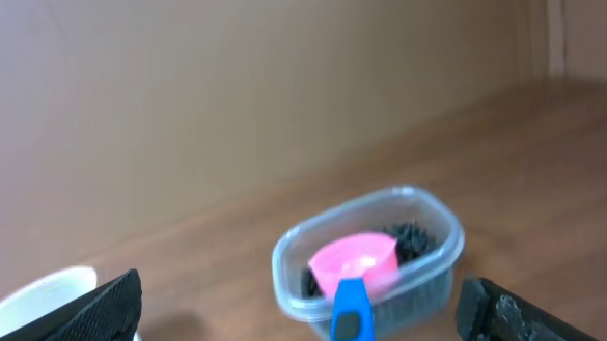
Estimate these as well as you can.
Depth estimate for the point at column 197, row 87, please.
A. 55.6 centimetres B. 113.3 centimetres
A
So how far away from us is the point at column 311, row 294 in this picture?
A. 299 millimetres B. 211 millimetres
A
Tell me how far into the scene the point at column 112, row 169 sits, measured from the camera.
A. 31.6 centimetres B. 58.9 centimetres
B
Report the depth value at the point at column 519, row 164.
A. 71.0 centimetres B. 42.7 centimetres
B
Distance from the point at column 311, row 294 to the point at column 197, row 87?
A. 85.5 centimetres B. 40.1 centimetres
B
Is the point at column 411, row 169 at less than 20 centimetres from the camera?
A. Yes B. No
B
